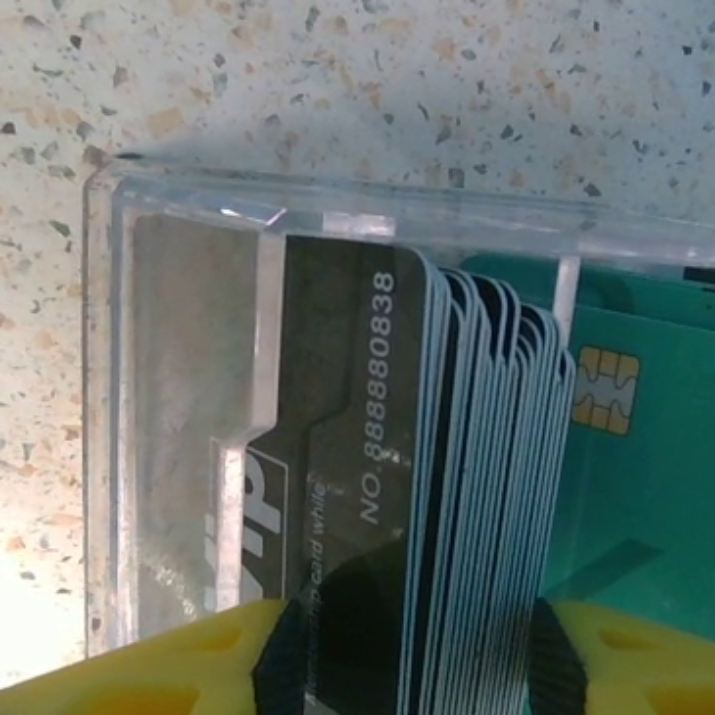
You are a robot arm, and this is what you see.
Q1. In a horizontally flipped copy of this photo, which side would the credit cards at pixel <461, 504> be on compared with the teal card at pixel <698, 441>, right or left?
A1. Right

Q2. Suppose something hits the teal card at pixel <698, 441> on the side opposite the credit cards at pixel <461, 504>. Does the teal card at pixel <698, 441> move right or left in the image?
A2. Left

